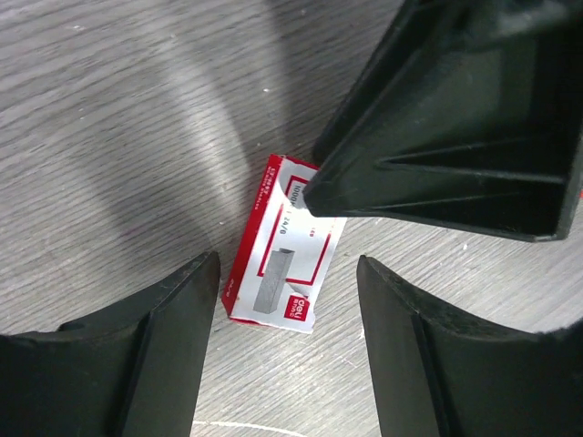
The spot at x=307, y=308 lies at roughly 153mm from the camera.
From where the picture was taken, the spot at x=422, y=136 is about 99mm away.
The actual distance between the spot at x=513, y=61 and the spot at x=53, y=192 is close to 141mm.
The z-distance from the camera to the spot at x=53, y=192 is 123mm.
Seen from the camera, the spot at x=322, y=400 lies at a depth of 199mm.
